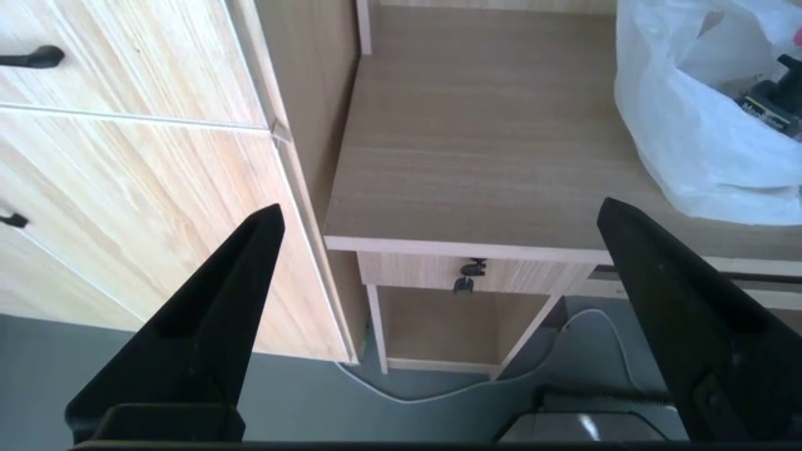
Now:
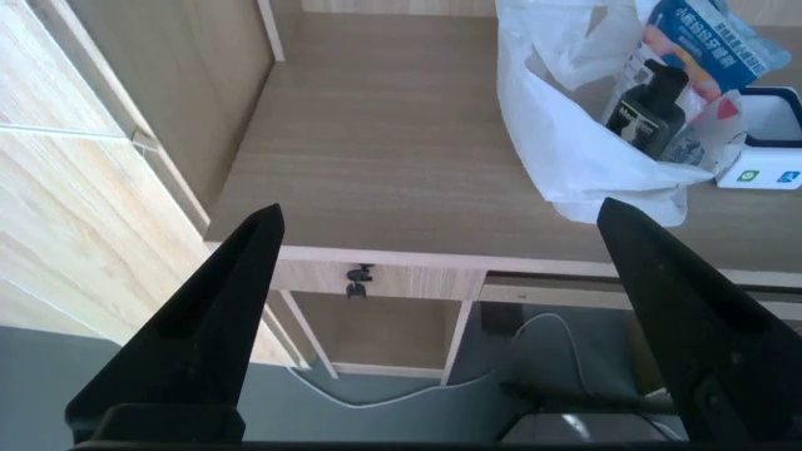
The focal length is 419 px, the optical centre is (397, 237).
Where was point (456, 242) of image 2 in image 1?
[579, 237]
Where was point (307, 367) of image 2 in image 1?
[356, 363]
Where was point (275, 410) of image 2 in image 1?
[326, 405]
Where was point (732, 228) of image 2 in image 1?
out of view
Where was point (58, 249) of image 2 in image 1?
[144, 244]
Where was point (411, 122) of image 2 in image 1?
[511, 117]
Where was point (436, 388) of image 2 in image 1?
[482, 385]
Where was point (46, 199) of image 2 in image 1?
[155, 193]
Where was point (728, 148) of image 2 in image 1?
out of view
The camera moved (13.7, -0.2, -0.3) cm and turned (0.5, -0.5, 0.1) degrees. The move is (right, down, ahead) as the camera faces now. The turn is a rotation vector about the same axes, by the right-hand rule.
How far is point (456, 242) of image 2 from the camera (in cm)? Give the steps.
Same point in image 1: (579, 237)
Lens distortion: small
With the camera's turn undone = (579, 237) rotated by (-0.5, 0.5, -0.1) degrees = (583, 240)
Parallax in x = 583 - 456 = 127 px
Pixels from centre = 583 - 397 = 186 px
Depth = (focal length * move right - pixels from centre * move ahead) / parallax = (419 * 13.7 - 186 * (-0.3)) / 127 = (5740.3 - (-55.8)) / 127 = 5796.1 / 127 = 45.6 cm
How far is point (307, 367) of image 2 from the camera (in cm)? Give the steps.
Same point in image 1: (356, 363)
Lens distortion: small
With the camera's turn undone = (356, 363) rotated by (-0.5, 0.5, -0.1) degrees = (360, 367)
Parallax in x = 360 - 307 = 53 px
Pixels from centre = 360 - 397 = -37 px
Depth = (focal length * move right - pixels from centre * move ahead) / parallax = (419 * 13.7 - (-37) * (-0.3)) / 53 = (5740.3 - 11.1) / 53 = 5729.2 / 53 = 108.1 cm
